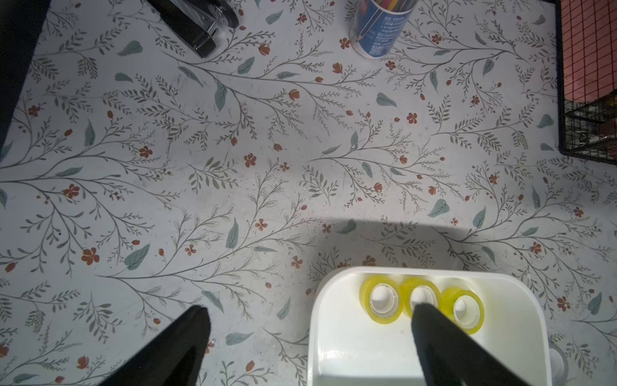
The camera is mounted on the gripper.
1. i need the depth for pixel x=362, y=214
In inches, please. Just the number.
11.3
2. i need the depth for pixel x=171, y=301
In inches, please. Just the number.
9.9
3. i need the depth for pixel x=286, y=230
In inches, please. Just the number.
10.8
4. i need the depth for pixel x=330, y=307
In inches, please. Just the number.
10.4
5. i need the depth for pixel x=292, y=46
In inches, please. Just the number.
12.2
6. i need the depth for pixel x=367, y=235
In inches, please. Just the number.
11.2
